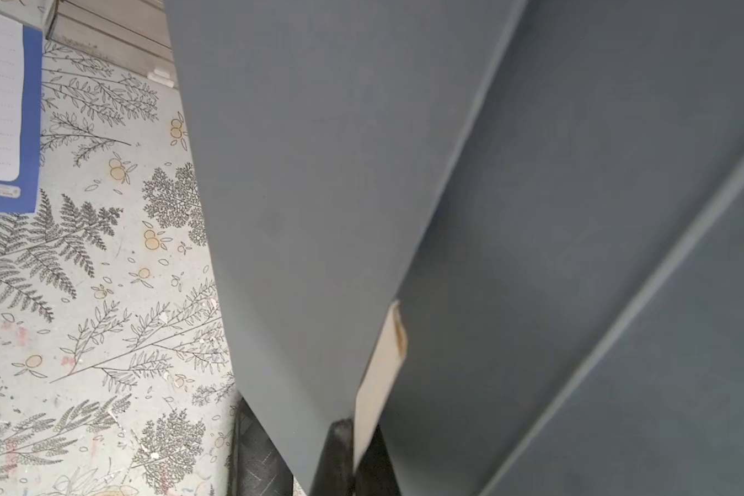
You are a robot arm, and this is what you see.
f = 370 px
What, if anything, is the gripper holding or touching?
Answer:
The gripper's dark tips are at a thin, flat beige piece.
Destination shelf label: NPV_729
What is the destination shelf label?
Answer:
NPV_729
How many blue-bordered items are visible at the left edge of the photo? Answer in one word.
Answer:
One
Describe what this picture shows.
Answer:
A close-up view of large grey panels above a white surface with a printed plant pattern, with dark gripper tips at the bottom.
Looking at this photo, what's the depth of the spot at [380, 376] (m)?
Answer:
Approx. 0.073 meters
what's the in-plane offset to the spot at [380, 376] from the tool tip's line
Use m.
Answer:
0.006 meters to the right and 0.030 meters up
